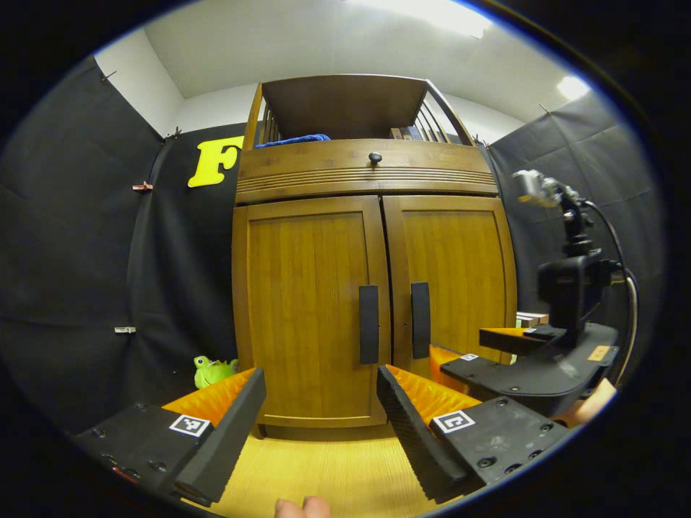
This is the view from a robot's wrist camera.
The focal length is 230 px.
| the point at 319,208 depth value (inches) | 16.6 |
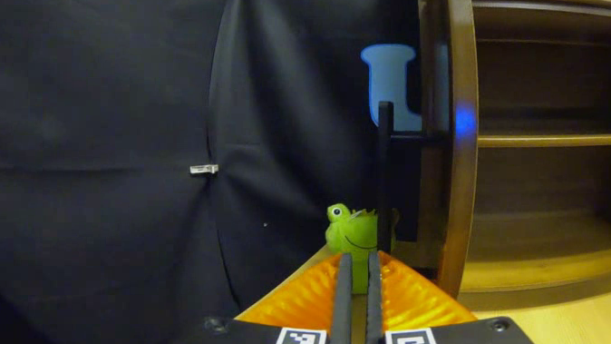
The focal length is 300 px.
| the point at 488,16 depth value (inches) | 13.3 |
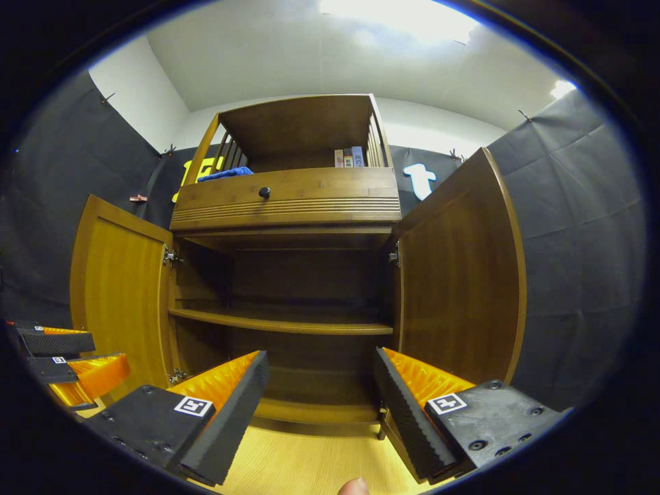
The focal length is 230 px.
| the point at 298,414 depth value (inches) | 15.8 |
